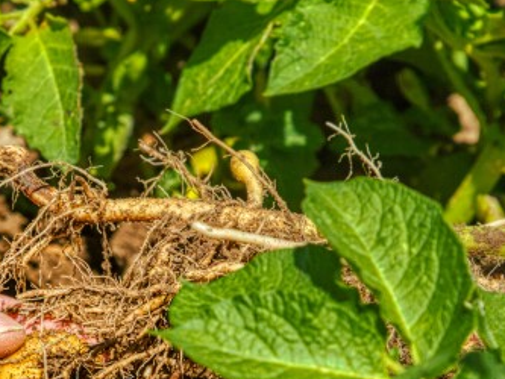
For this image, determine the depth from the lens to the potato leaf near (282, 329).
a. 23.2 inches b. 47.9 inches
a
